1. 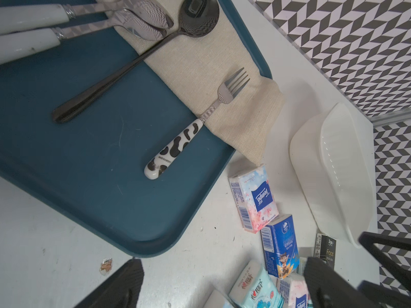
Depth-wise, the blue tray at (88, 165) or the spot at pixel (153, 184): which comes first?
The blue tray at (88, 165)
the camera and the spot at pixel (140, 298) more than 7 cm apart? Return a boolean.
True
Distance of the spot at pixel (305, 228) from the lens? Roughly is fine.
About 33 cm
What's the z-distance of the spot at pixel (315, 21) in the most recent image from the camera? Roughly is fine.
About 36 cm
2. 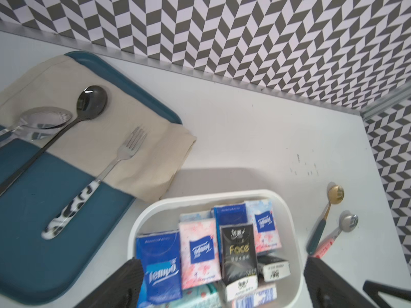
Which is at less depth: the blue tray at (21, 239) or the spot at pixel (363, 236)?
The blue tray at (21, 239)
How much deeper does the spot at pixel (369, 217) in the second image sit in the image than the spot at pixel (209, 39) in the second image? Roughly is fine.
About 6 cm
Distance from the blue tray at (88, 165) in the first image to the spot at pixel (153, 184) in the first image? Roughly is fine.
About 6 cm
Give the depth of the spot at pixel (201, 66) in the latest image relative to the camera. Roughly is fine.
About 42 cm
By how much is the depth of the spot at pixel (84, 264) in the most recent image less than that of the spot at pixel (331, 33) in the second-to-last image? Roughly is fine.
15 cm
